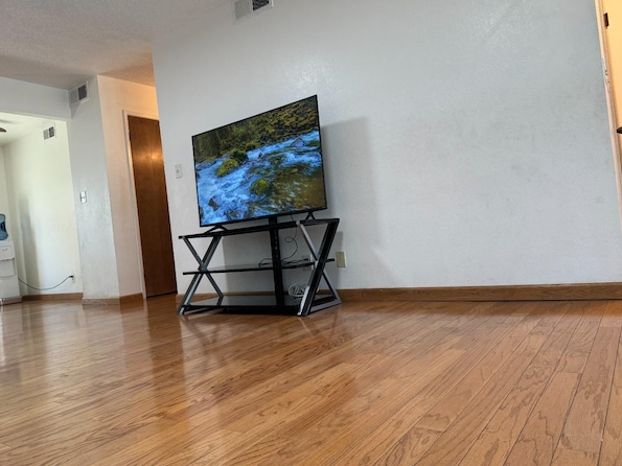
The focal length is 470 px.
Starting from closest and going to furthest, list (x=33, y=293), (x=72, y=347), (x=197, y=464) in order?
1. (x=197, y=464)
2. (x=72, y=347)
3. (x=33, y=293)

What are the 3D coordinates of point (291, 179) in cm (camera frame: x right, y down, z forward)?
(-12, -34, 296)

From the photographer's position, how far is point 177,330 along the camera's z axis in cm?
272

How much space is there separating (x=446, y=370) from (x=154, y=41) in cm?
388

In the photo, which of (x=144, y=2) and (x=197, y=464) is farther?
(x=144, y=2)

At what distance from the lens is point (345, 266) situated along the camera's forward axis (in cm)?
308

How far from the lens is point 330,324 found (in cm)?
234

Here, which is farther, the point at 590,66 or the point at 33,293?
the point at 33,293

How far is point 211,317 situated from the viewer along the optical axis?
3106 millimetres

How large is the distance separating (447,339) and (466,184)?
42.5 inches

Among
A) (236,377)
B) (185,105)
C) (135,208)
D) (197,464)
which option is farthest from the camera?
(135,208)

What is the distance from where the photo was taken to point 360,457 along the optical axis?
931 mm

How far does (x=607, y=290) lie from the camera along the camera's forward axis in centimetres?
220

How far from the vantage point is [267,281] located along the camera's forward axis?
359cm

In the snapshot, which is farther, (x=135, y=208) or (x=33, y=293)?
(x=33, y=293)

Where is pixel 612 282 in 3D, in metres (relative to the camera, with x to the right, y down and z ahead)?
(1.41, 0.23, 2.20)

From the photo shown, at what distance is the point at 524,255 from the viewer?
2.42 meters

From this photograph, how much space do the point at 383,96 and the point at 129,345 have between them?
201 centimetres

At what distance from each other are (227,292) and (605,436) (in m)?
3.19

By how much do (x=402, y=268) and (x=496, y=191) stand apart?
70cm

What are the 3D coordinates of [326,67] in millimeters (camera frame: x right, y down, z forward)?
(103, -1089, 3088)

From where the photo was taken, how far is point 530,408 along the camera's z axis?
107 centimetres

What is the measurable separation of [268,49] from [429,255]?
187 cm
